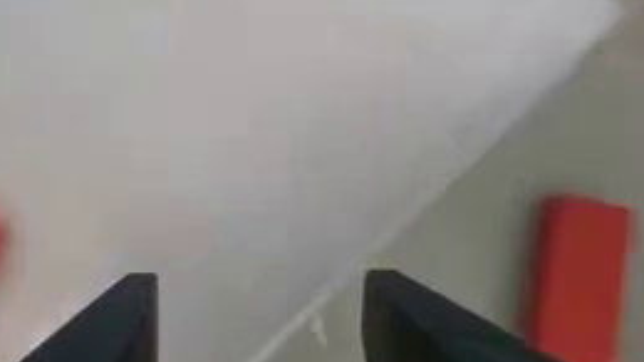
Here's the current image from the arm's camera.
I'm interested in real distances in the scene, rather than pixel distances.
Judging from the image, how far is pixel (58, 132) from pixel (409, 88)?
121 millimetres.
depth from camera for pixel (283, 311)
265 millimetres.
Pixel (221, 23) — depth?
278 millimetres.
From this vantage point, how far off is pixel (469, 177)?
280 millimetres.
How far from pixel (21, 40) is pixel (221, 23)?
70 millimetres.
For the log: distance between pixel (474, 288) and pixel (469, 177)?
37 millimetres.
what is distance of pixel (58, 132) to the camera
264 millimetres.
